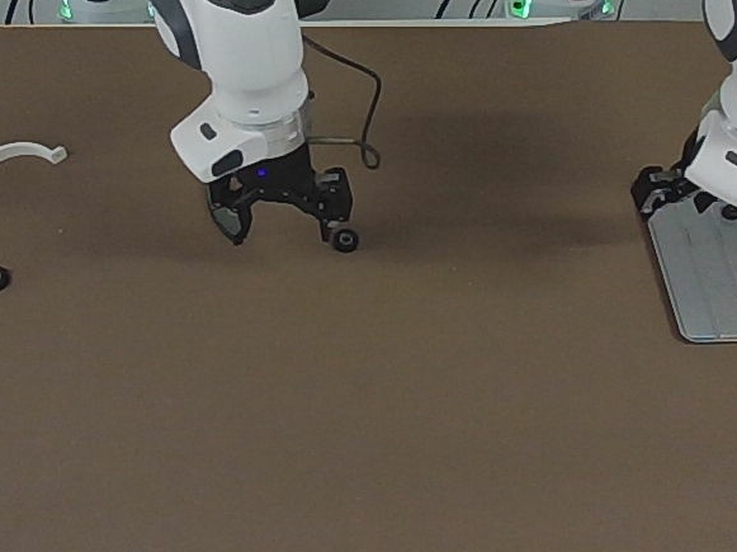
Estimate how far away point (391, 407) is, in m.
0.882
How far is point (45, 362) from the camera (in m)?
0.905
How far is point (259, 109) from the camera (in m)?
0.678
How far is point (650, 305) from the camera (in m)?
0.963
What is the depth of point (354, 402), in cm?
88.4
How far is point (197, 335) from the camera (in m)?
0.929
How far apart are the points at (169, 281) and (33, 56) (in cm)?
46.5
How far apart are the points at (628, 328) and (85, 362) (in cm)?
64.8
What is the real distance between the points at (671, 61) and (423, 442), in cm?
71.7
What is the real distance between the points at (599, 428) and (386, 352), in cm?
25.3
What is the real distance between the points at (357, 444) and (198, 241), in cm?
32.9
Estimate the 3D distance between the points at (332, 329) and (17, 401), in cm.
36.7
